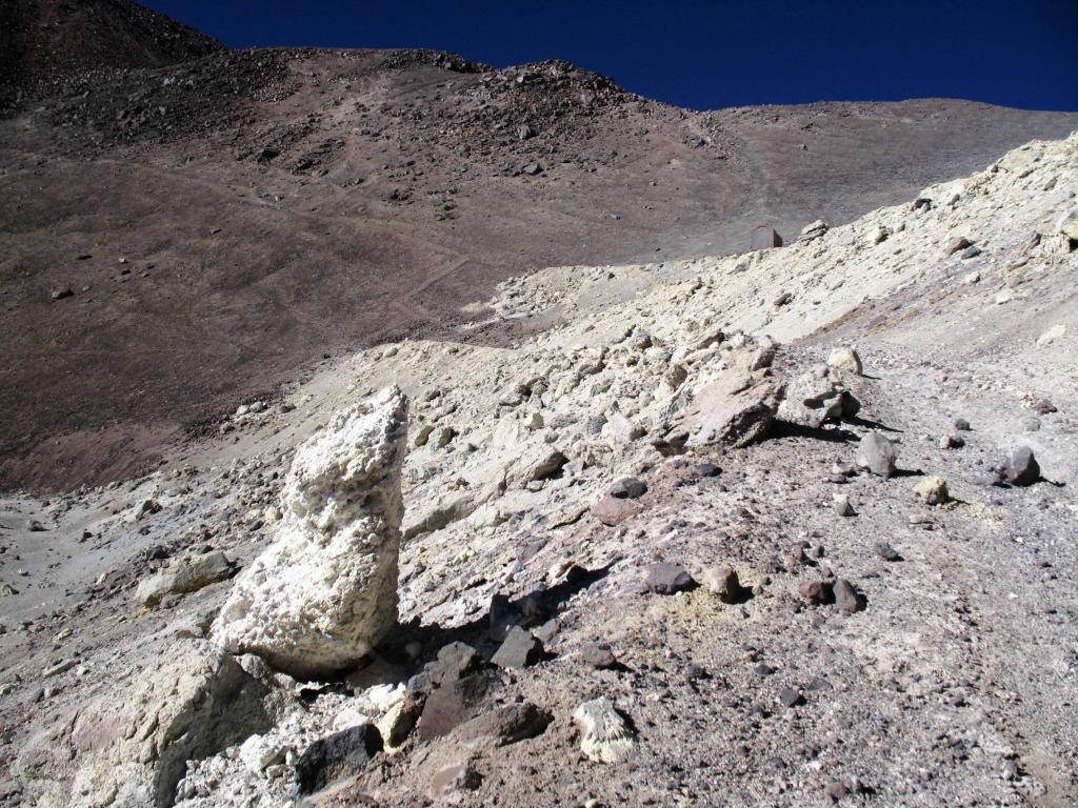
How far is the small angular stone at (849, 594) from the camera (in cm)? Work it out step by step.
Edge pixels: (847, 580), (848, 614)
Actual span ≈ 14.8 cm
Span in pixels = √((848 − 847)² + (614 − 580)²) = 34 px
Focal length ≈ 780 px
Depth = focal length × actual span / span in pixels = 780 × 14.8 / 34 = 339.5 cm
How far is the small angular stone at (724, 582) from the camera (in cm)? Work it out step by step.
Edge pixels: (706, 585), (742, 585)
Actual span ≈ 15.8 cm
Span in pixels = 742 − 706 = 36 px
Depth = focal length × actual span / span in pixels = 780 × 15.8 / 36 = 342.3 cm
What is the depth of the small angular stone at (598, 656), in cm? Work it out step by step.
Edge pixels: (580, 658), (616, 658)
Actual span ≈ 14.0 cm
Span in pixels = 616 − 580 = 36 px
Depth = focal length × actual span / span in pixels = 780 × 14.0 / 36 = 303.3 cm
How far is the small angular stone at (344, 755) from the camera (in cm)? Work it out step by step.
Edge pixels: (296, 777), (381, 736)
Actual span ≈ 34.4 cm
Span in pixels = √((381 − 296)² + (777 − 736)²) = 94 px
Depth = focal length × actual span / span in pixels = 780 × 34.4 / 94 = 285.4 cm
